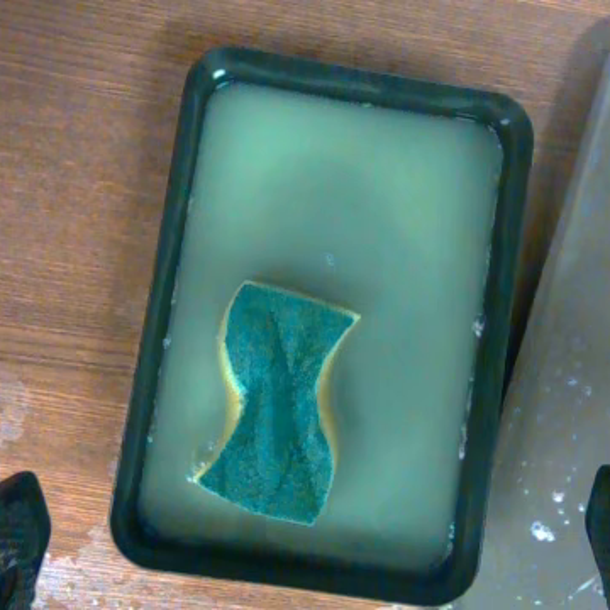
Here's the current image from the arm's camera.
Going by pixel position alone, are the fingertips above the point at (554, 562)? yes
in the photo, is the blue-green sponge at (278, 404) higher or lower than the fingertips higher
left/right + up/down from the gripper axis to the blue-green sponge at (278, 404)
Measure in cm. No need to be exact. left 2 cm / down 10 cm
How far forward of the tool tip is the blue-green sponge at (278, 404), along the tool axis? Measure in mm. about 164 mm
